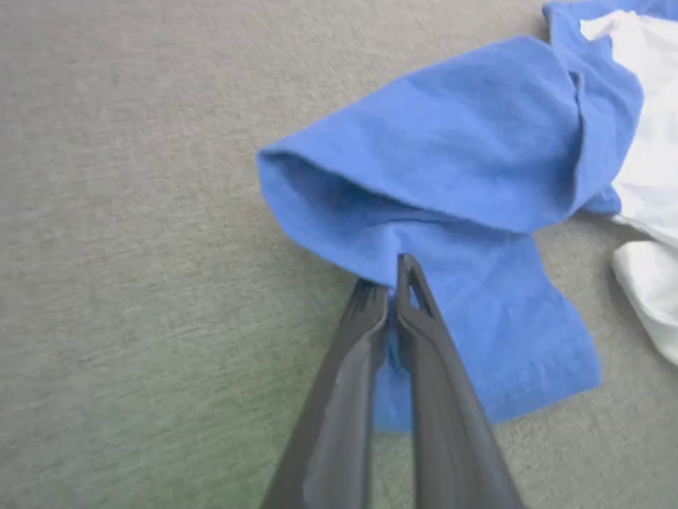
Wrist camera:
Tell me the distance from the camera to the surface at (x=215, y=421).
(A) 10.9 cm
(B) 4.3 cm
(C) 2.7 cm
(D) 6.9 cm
A
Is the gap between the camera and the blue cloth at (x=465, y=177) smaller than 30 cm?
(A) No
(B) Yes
B
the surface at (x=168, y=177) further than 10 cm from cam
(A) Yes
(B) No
A
